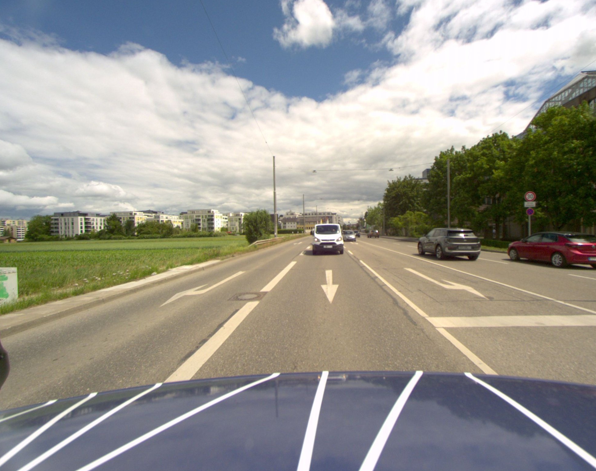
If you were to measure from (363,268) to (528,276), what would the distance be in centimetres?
573

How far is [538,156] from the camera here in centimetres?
1952

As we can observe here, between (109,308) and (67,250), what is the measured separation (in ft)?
181

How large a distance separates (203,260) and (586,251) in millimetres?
15422

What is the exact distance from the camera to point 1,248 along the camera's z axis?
58.2 m

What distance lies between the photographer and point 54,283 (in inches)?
578

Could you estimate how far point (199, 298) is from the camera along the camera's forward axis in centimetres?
733

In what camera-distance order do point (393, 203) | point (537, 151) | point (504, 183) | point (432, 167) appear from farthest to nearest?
point (393, 203) > point (432, 167) > point (504, 183) > point (537, 151)

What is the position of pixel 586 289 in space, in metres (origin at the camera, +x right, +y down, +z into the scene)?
(7.78, 1.44, 6.70)

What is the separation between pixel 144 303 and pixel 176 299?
2.20ft

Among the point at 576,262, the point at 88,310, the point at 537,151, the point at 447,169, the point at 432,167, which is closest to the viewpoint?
the point at 88,310

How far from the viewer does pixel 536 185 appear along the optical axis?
1924cm

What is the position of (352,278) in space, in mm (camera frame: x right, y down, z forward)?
(1871, 1447, 9183)

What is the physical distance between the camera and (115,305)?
686 centimetres

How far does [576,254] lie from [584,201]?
12.6 meters

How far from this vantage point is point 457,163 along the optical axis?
33205 millimetres

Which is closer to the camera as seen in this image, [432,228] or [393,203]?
[432,228]

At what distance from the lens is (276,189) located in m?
35.0

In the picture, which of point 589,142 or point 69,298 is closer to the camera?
point 69,298

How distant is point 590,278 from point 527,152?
18.8 m

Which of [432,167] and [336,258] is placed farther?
[432,167]

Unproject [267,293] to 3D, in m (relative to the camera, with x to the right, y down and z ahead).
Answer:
(-0.78, 1.55, 7.60)

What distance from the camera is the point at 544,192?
1939 cm
